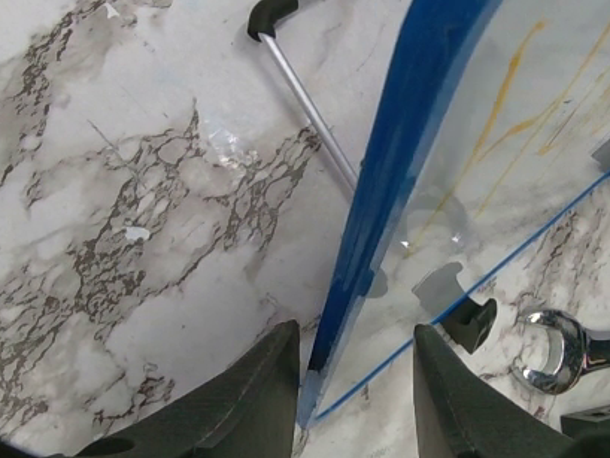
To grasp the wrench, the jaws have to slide right.
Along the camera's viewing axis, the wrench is 29.3 cm out.
